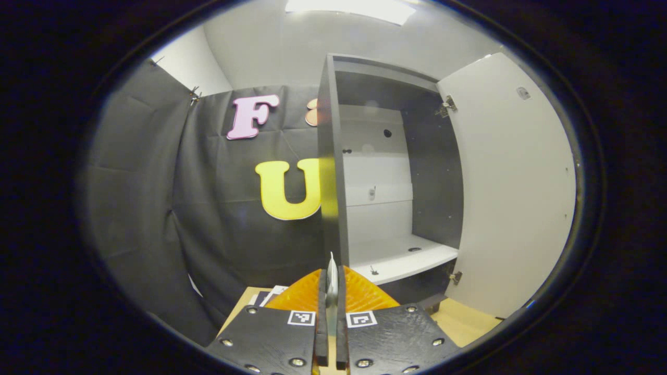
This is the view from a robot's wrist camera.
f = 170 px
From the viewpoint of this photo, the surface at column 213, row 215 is 24.5 inches away.
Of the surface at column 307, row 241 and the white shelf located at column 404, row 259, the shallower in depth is the white shelf located at column 404, row 259.
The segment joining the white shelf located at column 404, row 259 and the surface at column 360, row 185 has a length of 12.2 inches.
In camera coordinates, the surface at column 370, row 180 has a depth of 22.8 inches.
